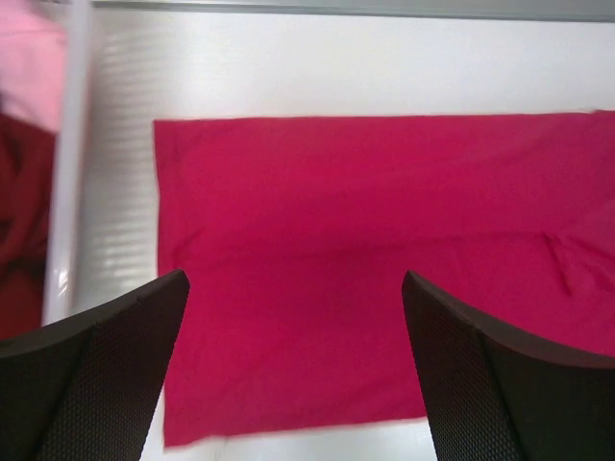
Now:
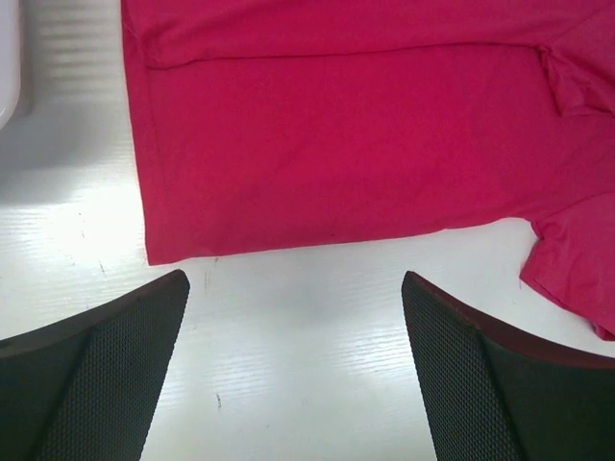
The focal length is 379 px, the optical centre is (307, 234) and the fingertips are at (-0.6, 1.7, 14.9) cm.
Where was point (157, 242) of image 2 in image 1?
[174, 425]
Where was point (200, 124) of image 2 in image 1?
[220, 316]
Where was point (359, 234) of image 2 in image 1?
[363, 416]
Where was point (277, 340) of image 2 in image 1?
out of view
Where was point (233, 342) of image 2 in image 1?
out of view
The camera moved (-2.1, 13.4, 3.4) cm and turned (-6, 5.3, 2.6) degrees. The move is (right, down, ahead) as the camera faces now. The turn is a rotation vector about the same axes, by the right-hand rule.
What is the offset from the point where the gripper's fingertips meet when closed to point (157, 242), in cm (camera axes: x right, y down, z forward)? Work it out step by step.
Same point in image 1: (174, 425)
Lens distortion: small
With the camera's turn undone = (174, 425) rotated by (6, -5.3, -2.6) degrees = (149, 390)
Parallax in y = 390 - 242 = 148 px
Pixels from centre = 390 - 234 = 156 px
Depth = (focal length × move down - pixels from centre × move ahead) / parallax = (379 × 13.4 - 156 × 3.4) / 148 = (5078.6 - 530.4) / 148 = 4548.2 / 148 = 30.7 cm
Right of the camera = (x - centre x) × depth / focal length = (157 - 307) × 30.7 / 379 = -12.2 cm
Down from the camera = (y - centre y) × depth / focal length = (242 - 234) × 30.7 / 379 = 0.6 cm
From the fingertips = (right, down, depth) - fingertips = (-12.2, 0.6, 30.7) - (-0.6, 1.7, 14.9) = (-11.6, -1.1, 15.8) cm
Between the fingers? no
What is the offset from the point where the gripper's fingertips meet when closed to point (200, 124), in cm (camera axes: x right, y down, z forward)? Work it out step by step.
Same point in image 1: (220, 316)
Lens distortion: small
With the camera's turn undone = (220, 316) rotated by (6, -5.3, -2.6) degrees = (187, 281)
Parallax in y = 281 - 124 = 157 px
Pixels from centre = 281 - 234 = 47 px
Depth = (focal length × move down - pixels from centre × move ahead) / parallax = (379 × 13.4 - 47 × 3.4) / 157 = (5078.6 - 159.8) / 157 = 4918.8 / 157 = 31.3 cm
Right of the camera = (x - centre x) × depth / focal length = (200 - 307) × 31.3 / 379 = -8.8 cm
Down from the camera = (y - centre y) × depth / focal length = (124 - 234) × 31.3 / 379 = -9.1 cm
From the fingertips = (right, down, depth) - fingertips = (-8.8, -9.1, 31.3) - (-0.6, 1.7, 14.9) = (-8.2, -10.8, 16.4) cm
Between the fingers? no
